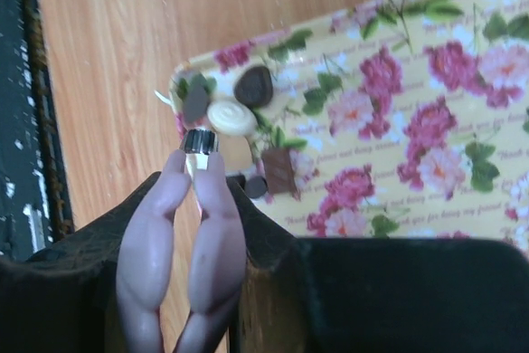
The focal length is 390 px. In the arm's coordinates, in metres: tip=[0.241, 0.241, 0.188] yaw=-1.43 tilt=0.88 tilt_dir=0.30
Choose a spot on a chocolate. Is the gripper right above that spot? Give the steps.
Chocolate: at (253, 89)
Spot straight below the gripper: (240, 157)
Offset right in the image ≈ 0.011 m
Offset up in the image ≈ 0.052 m
Image right, in the arm's axes = (cos(yaw), sin(yaw)) = (cos(-1.43), sin(-1.43)) = (0.140, -0.990)
Image up, in the arm's axes = (-sin(yaw), cos(yaw)) = (0.990, 0.140)
Move = offset right · image right + offset up · image up = 0.011 · (0.140, -0.990) + 0.052 · (0.990, 0.140) = (0.053, -0.004) m
Target = tip + move = (0.241, 0.241) + (0.053, -0.004) = (0.294, 0.237) m
Length of the move = √(0.053² + (-0.004)²) = 0.053 m
Lined up (within 0.02 m)? 0.053 ≥ 0.02, so no
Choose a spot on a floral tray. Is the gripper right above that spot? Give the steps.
Floral tray: at (429, 111)
Spot straight below the gripper: (240, 157)
Offset right in the image ≈ 0.137 m
Offset up in the image ≈ 0.033 m
Image right, in the arm's axes = (cos(yaw), sin(yaw)) = (cos(-1.43), sin(-1.43)) = (0.140, -0.990)
Image up, in the arm's axes = (-sin(yaw), cos(yaw)) = (0.990, 0.140)
Move = offset right · image right + offset up · image up = 0.137 · (0.140, -0.990) + 0.033 · (0.990, 0.140) = (0.052, -0.131) m
Target = tip + move = (0.241, 0.241) + (0.052, -0.131) = (0.293, 0.110) m
Length of the move = √(0.052² + (-0.131)²) = 0.141 m
Lined up (within 0.02 m)? 0.141 ≥ 0.02, so no
